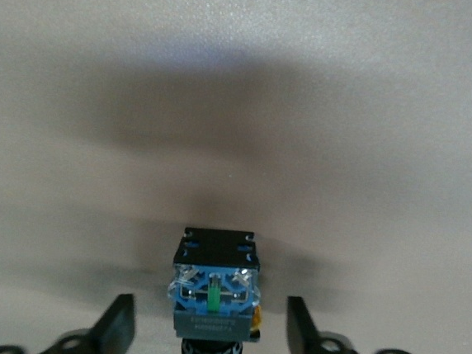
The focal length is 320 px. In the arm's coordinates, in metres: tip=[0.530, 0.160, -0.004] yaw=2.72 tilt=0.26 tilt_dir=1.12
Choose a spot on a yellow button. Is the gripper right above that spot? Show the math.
Yellow button: at (214, 310)
Going straight down, the gripper lands at: (212, 308)
Gap right in the picture ~ 0.003 m
Gap up in the picture ~ 0.023 m
Picture right, in the arm's axes = (cos(yaw), sin(yaw)) = (cos(2.72), sin(2.72)) = (-0.912, 0.409)
Picture up, in the arm's axes = (-sin(yaw), cos(yaw)) = (-0.409, -0.912)
Move = gap right * picture right + gap up * picture up = 0.003 * (-0.912, 0.409) + 0.023 * (-0.409, -0.912) = (-0.012, -0.020) m
New position = tip + move = (0.530, 0.160) + (-0.012, -0.020) = (0.518, 0.140) m
Distance to move = sqrt((-0.012)**2 + (-0.020)**2) = 0.023 m
Lined up (within 0.02 m)? 0.023 >= 0.02, so no
